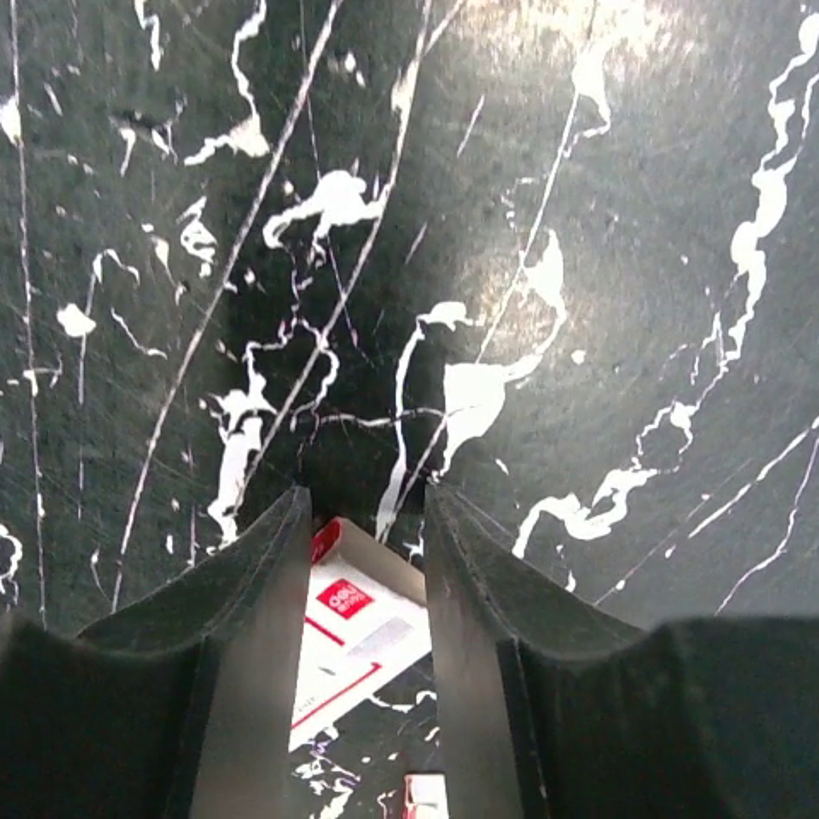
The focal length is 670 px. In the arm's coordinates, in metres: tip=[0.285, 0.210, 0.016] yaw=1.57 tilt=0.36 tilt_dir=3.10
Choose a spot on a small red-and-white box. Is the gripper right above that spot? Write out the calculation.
Small red-and-white box: pixel (359, 623)
Going straight down, the gripper lands at: (366, 497)
Gap right in the image ≈ -0.002 m
Gap up in the image ≈ -0.027 m
Image right, in the arm's axes = (cos(yaw), sin(yaw)) = (cos(1.57), sin(1.57)) = (0.001, 1.000)
Image up, in the arm's axes = (-sin(yaw), cos(yaw)) = (-1.000, 0.001)
Move = gap right · image right + gap up · image up = -0.002 · (0.001, 1.000) + (-0.027) · (-1.000, 0.001) = (0.027, -0.002) m
New position = tip + move = (0.285, 0.210) + (0.027, -0.002) = (0.312, 0.208) m
Distance to move = √(0.027² + (-0.002)²) = 0.027 m
Lined up (within 0.02 m)? 0.027 ≥ 0.02, so no
